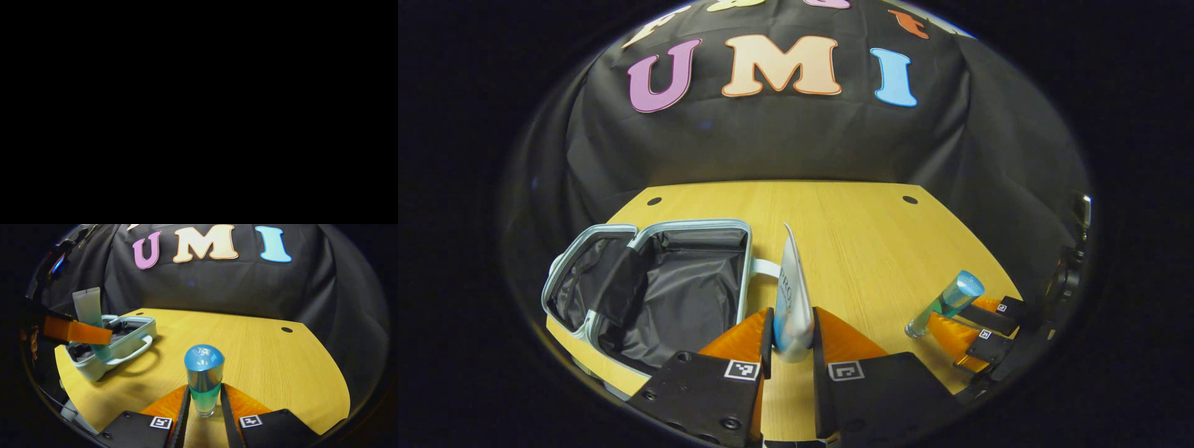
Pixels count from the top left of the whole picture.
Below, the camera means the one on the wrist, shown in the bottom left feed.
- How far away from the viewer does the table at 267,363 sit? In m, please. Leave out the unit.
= 0.294
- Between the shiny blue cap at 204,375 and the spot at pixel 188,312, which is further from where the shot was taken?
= spot at pixel 188,312
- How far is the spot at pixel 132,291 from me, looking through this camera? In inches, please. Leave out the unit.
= 32.3
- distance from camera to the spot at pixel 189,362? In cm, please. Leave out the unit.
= 9.9
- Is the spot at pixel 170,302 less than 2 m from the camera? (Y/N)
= Y.
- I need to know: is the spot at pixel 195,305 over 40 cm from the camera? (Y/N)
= Y.
